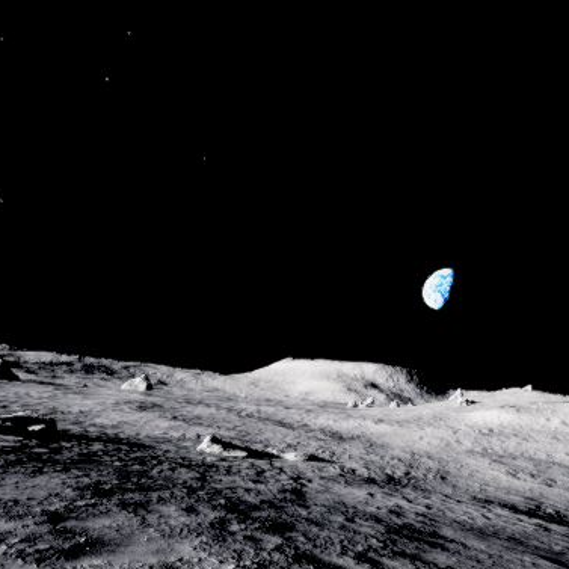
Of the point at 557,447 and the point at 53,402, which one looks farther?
the point at 53,402

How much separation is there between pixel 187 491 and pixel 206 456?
16.3 meters

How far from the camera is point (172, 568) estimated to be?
5.42m

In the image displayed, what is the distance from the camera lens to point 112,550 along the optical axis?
5.87 m

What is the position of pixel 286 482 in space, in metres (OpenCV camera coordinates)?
(0.07, 8.31, 18.84)

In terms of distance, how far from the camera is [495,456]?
1892 inches

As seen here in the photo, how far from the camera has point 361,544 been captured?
8.17 meters

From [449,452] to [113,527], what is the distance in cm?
4988

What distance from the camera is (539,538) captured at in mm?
13613

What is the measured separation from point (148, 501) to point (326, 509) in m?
5.20

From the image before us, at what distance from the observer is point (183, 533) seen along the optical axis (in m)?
7.27

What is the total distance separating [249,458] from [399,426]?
45.2 metres

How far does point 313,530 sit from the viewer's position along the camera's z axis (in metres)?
8.96

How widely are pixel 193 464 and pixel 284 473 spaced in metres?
5.46

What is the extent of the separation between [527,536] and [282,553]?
420 inches

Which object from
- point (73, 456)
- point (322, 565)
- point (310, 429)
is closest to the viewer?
point (322, 565)

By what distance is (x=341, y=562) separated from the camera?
6601 millimetres

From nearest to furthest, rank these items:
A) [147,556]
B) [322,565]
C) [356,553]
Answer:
[147,556], [322,565], [356,553]

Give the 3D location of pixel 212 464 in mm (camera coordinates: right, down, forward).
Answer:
(-3513, 8940, 22428)

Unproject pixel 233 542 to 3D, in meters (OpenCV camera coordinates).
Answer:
(-0.81, 4.12, 7.06)

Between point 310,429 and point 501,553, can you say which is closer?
point 501,553

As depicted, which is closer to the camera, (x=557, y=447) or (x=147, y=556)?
(x=147, y=556)

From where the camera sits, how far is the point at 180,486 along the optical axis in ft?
41.1
